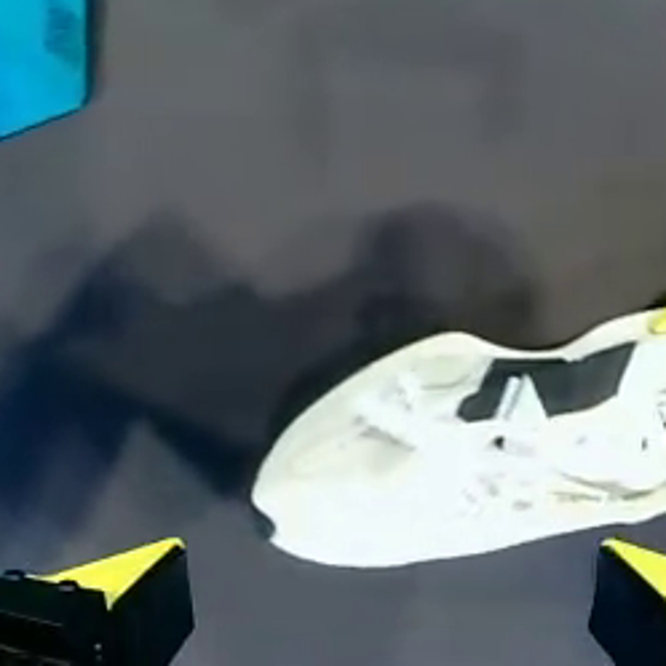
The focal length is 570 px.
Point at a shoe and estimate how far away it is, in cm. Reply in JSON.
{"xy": [464, 445], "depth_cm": 25.4}
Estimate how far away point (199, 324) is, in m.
0.311
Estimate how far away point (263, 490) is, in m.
0.273
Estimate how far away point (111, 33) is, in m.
0.287
